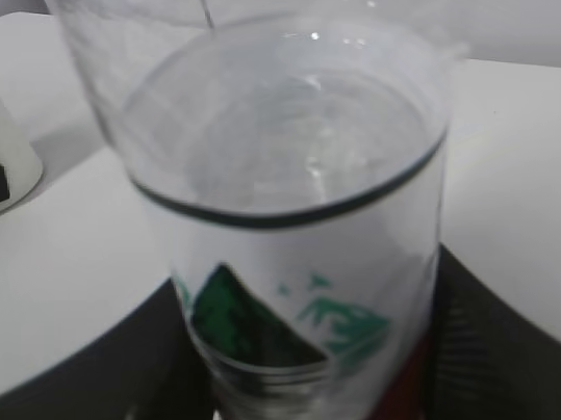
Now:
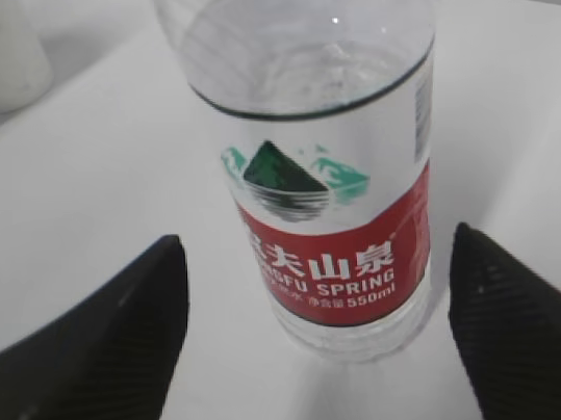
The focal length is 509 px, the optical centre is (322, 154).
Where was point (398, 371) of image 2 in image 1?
out of view
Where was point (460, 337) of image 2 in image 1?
on the gripper
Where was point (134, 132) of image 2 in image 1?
[111, 239]
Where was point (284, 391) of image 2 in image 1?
out of view
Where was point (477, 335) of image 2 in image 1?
on the gripper
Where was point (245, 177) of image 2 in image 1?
moved
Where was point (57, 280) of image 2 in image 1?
out of view
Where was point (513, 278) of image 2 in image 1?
on the gripper
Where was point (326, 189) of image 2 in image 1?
moved
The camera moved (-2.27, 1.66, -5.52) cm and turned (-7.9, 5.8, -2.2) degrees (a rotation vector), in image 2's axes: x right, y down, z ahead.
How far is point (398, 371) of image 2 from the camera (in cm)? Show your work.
Same point in image 1: out of view, so can't triangulate
Depth ≈ 19.1 cm
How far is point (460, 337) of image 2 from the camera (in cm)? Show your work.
Same point in image 1: it moves with the camera, so can't triangulate
Depth ≈ 11.3 cm
